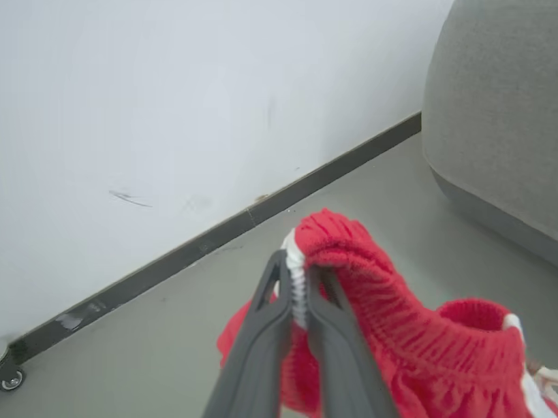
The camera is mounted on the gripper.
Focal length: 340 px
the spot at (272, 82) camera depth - 554 millimeters
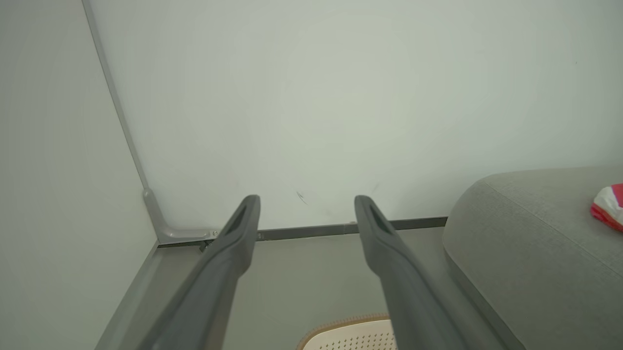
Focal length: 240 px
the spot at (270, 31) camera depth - 607 millimeters
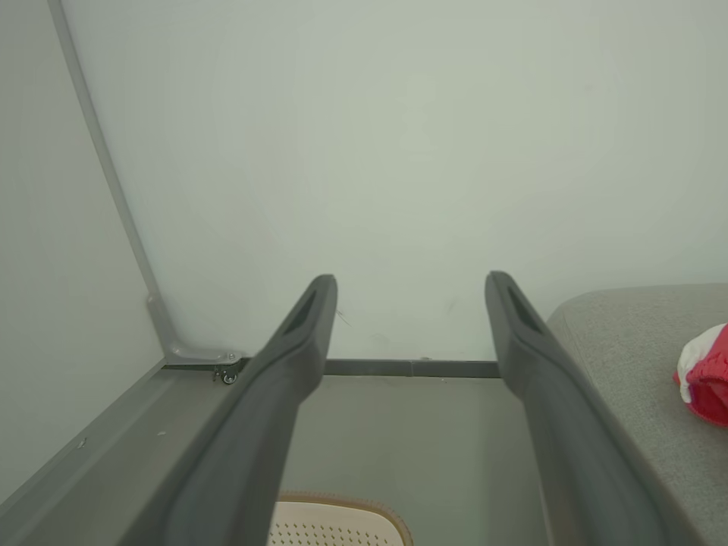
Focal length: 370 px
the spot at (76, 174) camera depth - 823 millimeters
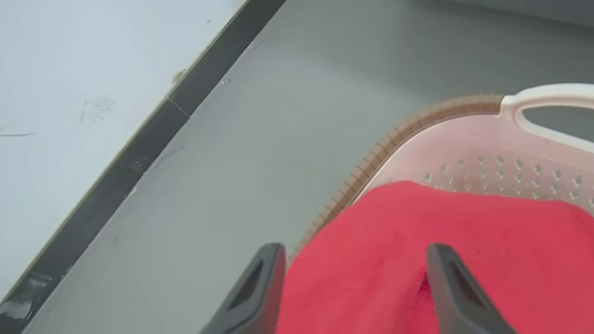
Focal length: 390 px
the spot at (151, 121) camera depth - 628 millimeters
